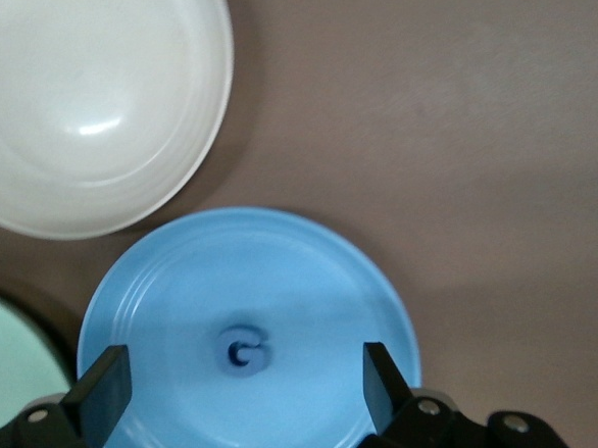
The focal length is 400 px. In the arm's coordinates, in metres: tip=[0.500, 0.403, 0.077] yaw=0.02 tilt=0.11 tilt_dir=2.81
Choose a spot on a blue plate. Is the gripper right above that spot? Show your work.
Blue plate: at (245, 310)
Spot straight below the gripper: (267, 296)
Offset right in the picture ~ -0.013 m
Offset up in the picture ~ -0.010 m
Picture right, in the arm's axes = (cos(yaw), sin(yaw)) = (cos(0.02), sin(0.02)) = (1.000, 0.020)
Picture up, in the arm's axes = (-sin(yaw), cos(yaw)) = (-0.020, 1.000)
Move = offset right * picture right + offset up * picture up = -0.013 * (1.000, 0.020) + (-0.010) * (-0.020, 1.000) = (-0.013, -0.010) m
Goal = tip + move = (0.500, 0.403) + (-0.013, -0.010) = (0.487, 0.393) m
Distance to move = sqrt((-0.013)**2 + (-0.010)**2) = 0.016 m
Lined up (within 0.02 m)? 0.016 < 0.02, so yes
